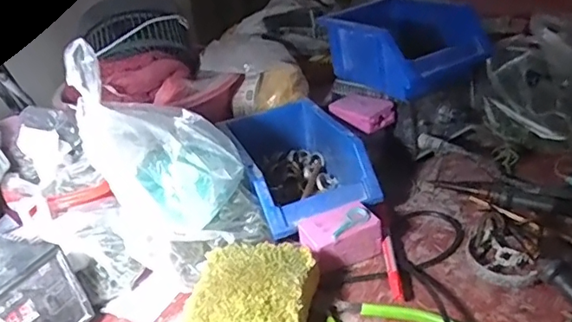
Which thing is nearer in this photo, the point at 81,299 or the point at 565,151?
the point at 81,299

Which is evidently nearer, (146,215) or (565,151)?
(146,215)

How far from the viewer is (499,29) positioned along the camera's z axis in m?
0.76

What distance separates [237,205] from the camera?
53.2 cm

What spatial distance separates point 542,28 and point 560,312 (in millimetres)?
326

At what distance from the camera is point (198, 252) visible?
0.50 metres

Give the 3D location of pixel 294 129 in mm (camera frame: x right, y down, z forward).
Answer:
(10, -40, 681)

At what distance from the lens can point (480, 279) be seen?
471 mm

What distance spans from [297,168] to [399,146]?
0.12 m

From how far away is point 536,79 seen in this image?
59.0cm

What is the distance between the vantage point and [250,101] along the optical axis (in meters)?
0.70

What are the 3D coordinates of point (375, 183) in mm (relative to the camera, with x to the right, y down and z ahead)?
(91, 23, 550)

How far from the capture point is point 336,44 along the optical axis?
2.205 ft

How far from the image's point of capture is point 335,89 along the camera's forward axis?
2.324ft

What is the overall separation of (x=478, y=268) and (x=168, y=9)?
506 millimetres

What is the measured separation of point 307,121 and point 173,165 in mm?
217

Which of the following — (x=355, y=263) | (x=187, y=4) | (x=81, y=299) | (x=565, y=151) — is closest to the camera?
(x=81, y=299)

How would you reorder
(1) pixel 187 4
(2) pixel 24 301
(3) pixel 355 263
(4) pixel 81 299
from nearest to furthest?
(2) pixel 24 301 < (4) pixel 81 299 < (3) pixel 355 263 < (1) pixel 187 4

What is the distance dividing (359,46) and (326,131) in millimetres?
108

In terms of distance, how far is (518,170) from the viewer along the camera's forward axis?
61.7 cm

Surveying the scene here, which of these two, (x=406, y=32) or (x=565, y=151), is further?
(x=406, y=32)

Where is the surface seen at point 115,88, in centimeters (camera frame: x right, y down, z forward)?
(-21.7, -9.2, 68.9)

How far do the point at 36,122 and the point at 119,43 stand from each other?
5.64 inches
